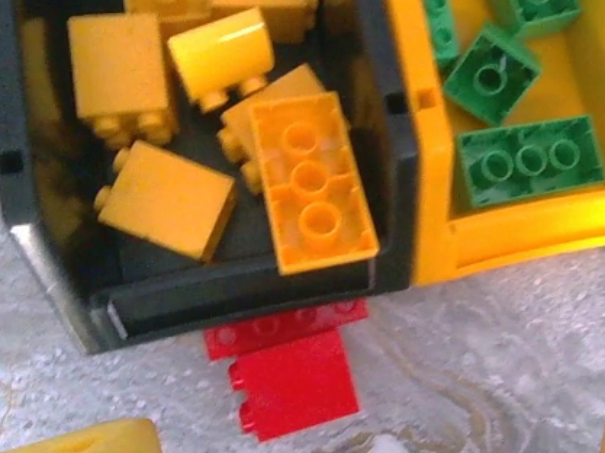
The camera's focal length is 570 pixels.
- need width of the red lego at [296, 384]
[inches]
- 1.5 in
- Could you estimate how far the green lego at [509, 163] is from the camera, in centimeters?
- 24.0 cm
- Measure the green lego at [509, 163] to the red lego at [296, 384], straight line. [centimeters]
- 12.4 cm
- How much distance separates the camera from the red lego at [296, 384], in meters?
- 0.207 m
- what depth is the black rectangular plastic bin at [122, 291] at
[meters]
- 0.188 m
